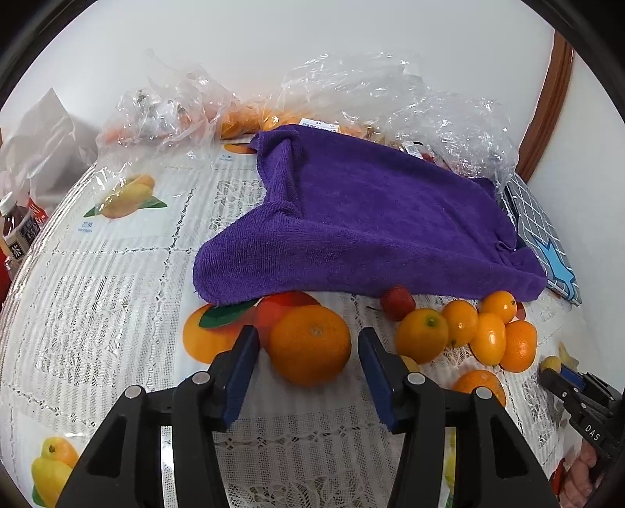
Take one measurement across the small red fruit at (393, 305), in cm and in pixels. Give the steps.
Real span ~ 2.0 cm
Opposite edges: (384, 313), (410, 293)
Span in the image = sqrt((410 - 384)**2 + (313 - 293)**2) = 33 px
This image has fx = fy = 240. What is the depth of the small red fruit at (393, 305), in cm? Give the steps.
Distance from the camera = focal length * real span / span in the image = 240 * 2.0 / 33 = 14.5 cm
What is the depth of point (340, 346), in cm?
10.5
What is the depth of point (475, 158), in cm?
32.6
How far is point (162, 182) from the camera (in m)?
0.20
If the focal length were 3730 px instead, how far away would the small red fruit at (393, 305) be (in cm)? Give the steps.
Distance from the camera = focal length * real span / span in the image = 3730 * 2.0 / 33 = 226.1 cm
